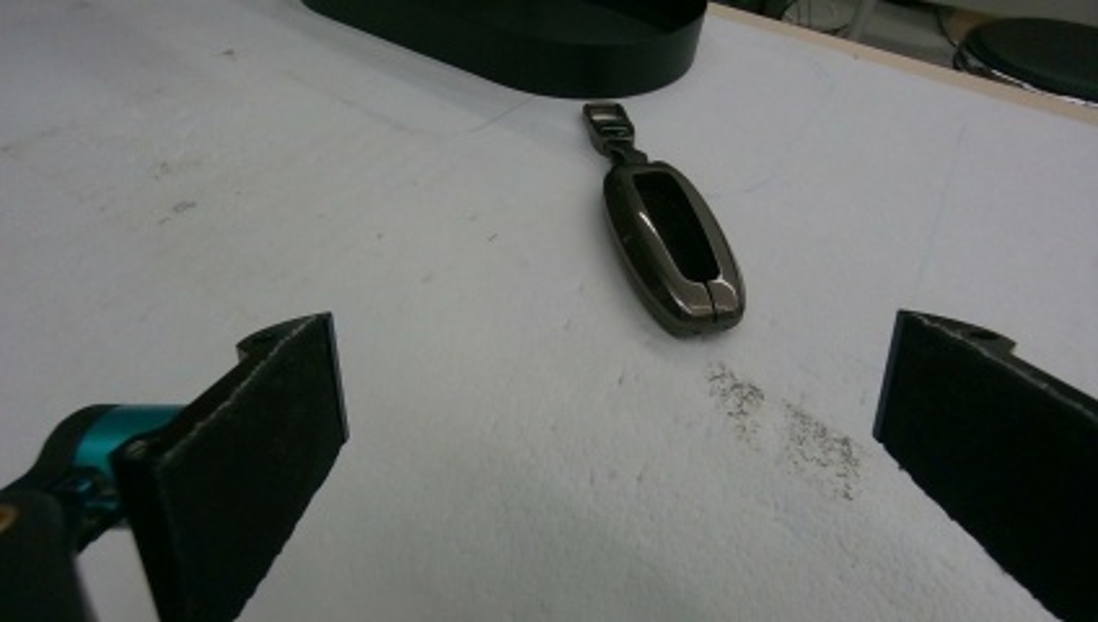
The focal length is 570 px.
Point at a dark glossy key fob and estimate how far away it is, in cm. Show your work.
Pixel: (669, 237)
Endpoints: (614, 237), (701, 196)
Size in the image = sqrt((701 - 614)**2 + (237 - 196)**2) = 96 px
Real size ~ 3.7 cm
Distance from the camera = focal length * real size / size in the image = 570 * 3.7 / 96 = 22.0 cm
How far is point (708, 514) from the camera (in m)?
0.150
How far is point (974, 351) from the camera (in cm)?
7.5
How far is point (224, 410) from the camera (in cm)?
6.2
